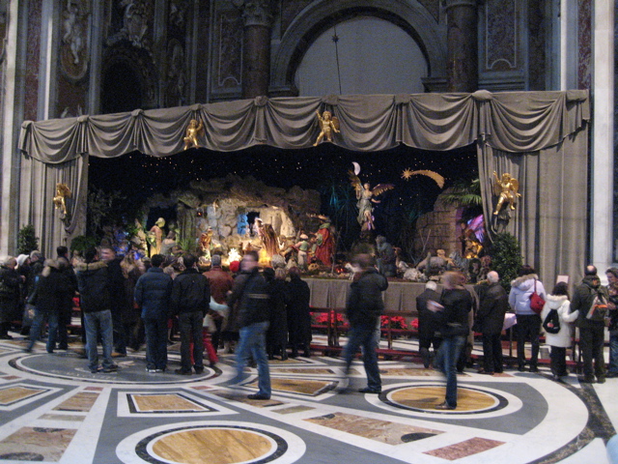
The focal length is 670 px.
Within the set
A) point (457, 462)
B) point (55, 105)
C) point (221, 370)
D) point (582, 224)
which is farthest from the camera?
point (55, 105)

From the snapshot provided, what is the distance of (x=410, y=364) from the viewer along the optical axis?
29.9 ft

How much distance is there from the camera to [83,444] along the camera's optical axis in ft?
16.9

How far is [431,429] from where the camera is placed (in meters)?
5.73

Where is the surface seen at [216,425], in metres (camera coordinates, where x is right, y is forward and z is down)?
(-0.79, 5.72, 1.67)

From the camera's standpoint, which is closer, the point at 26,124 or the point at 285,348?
the point at 285,348

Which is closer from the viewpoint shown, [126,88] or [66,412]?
[66,412]

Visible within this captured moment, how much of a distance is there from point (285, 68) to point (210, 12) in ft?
10.7

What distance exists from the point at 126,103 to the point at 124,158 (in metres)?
3.37

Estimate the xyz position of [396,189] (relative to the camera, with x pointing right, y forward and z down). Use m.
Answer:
(2.10, 16.02, -1.01)

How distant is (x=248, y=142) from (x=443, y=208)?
15.8ft

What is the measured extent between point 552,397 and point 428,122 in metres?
6.51

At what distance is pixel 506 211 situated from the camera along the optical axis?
1197 centimetres

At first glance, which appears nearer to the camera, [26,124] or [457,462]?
[457,462]

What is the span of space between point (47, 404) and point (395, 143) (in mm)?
8296

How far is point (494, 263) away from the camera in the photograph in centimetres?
1171

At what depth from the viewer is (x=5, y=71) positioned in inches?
642

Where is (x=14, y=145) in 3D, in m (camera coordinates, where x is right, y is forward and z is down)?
(-7.12, 16.11, -2.09)

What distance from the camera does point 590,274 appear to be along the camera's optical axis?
28.2 feet

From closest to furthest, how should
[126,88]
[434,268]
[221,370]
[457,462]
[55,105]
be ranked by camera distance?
1. [457,462]
2. [221,370]
3. [434,268]
4. [55,105]
5. [126,88]

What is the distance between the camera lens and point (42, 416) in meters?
5.93

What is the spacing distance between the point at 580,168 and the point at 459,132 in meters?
2.20

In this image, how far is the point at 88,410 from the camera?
6.17m
